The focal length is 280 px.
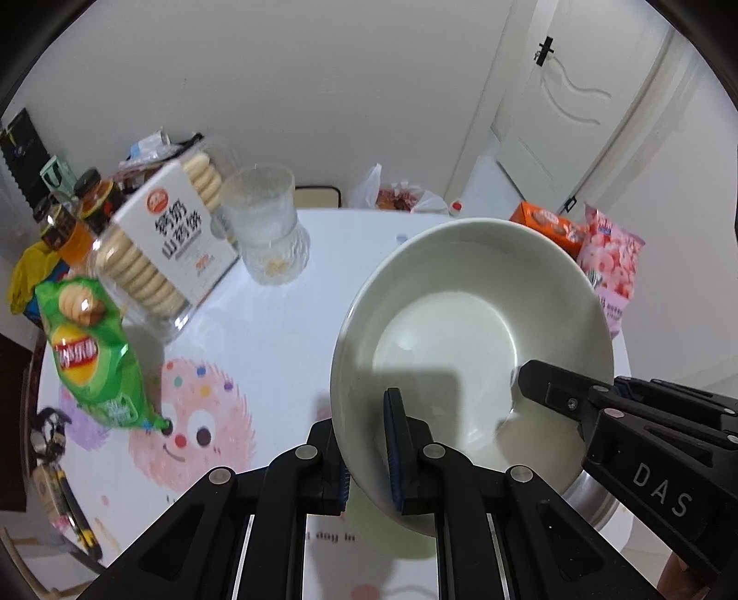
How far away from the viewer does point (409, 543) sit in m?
0.221

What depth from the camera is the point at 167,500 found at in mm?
209

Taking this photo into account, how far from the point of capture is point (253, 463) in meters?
0.240

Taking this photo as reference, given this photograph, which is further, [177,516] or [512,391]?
[512,391]

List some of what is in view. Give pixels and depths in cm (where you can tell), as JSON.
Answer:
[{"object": "biscuit box", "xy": [171, 240], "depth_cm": 22.8}, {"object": "glass cup", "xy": [268, 222]}, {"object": "green chips bag", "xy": [92, 356]}, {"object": "white ceramic bowl", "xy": [461, 323], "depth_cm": 13.6}]

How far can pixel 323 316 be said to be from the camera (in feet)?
0.999

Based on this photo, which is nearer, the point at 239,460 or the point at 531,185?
the point at 239,460

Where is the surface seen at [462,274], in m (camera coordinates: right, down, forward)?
(0.041, -0.022, 0.120)

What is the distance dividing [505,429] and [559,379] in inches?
1.71

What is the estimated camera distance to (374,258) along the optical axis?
33.7cm

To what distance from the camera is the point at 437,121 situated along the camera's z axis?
27.96 inches

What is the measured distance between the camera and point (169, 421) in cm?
24.4

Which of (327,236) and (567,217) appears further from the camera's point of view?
(567,217)

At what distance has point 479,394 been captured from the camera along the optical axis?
0.441 feet

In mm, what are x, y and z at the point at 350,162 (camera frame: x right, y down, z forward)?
(-69, -561, 872)

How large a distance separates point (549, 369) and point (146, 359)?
1.269 ft

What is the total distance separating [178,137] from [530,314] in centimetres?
110.2

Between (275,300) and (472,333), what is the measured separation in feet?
0.772
